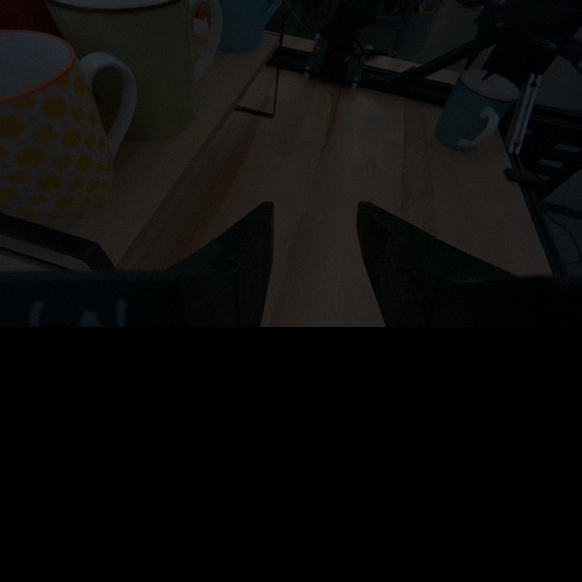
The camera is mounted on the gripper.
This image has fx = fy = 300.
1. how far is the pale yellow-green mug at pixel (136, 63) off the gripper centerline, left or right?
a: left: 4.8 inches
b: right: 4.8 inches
a: left: 4.8 inches
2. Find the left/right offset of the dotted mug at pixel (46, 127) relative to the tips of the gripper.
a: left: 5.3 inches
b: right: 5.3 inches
a: left: 5.3 inches
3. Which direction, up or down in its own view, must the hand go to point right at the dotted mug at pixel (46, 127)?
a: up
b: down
a: up
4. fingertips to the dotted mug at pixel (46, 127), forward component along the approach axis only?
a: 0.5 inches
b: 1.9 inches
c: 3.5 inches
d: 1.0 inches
b: 1.9 inches
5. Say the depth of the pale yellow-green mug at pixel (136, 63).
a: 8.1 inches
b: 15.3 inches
a: 8.1 inches
